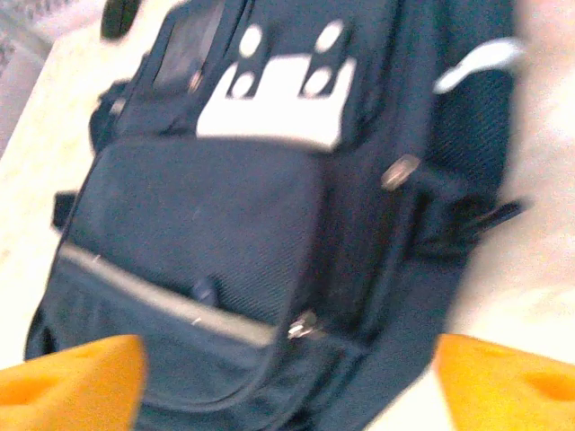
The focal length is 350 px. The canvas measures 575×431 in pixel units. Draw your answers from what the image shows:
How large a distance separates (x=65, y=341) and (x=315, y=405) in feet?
0.612

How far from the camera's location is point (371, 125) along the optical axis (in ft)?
0.694

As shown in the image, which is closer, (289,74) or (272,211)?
(272,211)

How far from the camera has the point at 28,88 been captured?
2.366ft

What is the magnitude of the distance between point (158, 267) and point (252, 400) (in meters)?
0.100

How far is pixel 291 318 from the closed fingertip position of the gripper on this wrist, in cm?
8.6

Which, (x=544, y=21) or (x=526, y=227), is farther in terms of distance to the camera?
(x=544, y=21)

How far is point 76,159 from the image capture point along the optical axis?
49.6 cm

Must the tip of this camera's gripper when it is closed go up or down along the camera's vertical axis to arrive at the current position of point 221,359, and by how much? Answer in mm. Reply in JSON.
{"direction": "down", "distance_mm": 41}

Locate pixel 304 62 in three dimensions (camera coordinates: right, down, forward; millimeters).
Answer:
(11, -105, 235)

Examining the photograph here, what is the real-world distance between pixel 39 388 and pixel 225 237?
0.457 feet

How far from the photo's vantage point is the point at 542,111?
9.02 inches

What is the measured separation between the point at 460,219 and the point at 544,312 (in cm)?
6.9

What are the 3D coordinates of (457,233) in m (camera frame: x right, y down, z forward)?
(0.093, 0.008, 0.192)

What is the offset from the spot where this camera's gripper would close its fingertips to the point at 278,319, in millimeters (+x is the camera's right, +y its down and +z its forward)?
(-6, 16, 87)

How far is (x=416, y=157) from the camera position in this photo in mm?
199

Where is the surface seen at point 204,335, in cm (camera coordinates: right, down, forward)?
(-4.6, 6.4, 19.3)

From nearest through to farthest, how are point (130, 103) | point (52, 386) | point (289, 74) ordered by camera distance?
1. point (52, 386)
2. point (289, 74)
3. point (130, 103)

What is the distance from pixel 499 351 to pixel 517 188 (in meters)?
0.177

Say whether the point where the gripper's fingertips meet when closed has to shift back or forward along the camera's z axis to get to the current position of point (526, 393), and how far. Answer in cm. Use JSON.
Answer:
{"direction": "back", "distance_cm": 3.1}

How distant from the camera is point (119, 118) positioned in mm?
329

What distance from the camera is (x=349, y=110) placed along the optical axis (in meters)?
0.209

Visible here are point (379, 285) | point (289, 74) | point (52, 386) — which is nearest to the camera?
point (52, 386)

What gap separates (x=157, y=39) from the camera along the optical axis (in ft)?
1.245

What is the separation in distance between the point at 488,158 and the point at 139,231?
22.5 cm

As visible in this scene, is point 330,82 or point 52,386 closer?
point 52,386

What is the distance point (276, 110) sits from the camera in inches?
9.11
